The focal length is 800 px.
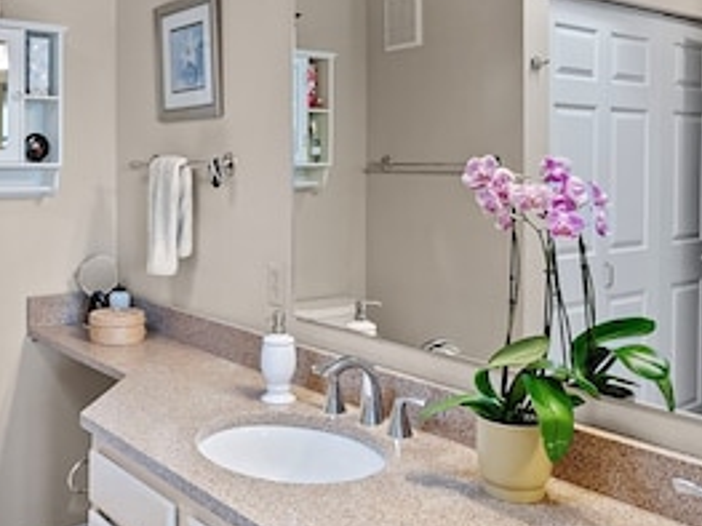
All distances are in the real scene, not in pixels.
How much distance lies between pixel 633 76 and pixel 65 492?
243cm

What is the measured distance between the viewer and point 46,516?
2.93m

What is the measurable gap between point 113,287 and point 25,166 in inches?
21.6

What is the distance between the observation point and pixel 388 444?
1713 mm

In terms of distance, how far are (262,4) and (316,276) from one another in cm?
79

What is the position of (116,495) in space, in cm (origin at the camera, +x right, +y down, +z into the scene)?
(-51, 50, 177)

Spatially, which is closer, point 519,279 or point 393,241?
point 519,279

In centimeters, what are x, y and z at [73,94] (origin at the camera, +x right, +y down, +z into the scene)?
(-102, -61, 280)

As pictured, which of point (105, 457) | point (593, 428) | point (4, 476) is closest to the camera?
point (593, 428)

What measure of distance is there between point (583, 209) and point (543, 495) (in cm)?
50

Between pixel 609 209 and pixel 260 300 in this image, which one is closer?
pixel 609 209

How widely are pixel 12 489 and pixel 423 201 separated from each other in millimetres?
1898

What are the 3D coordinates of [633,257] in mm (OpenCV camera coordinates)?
(516, -18, 1554)

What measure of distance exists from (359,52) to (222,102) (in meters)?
0.58

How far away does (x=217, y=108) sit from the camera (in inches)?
94.3

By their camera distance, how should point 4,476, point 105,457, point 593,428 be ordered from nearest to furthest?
point 593,428 < point 105,457 < point 4,476

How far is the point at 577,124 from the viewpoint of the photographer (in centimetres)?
158

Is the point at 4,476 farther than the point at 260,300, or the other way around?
the point at 4,476

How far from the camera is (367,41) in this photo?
6.45 feet

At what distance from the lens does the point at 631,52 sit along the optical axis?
5.06ft

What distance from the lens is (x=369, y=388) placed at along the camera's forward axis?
1815 millimetres

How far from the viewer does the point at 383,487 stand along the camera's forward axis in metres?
1.49

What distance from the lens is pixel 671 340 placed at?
150 centimetres
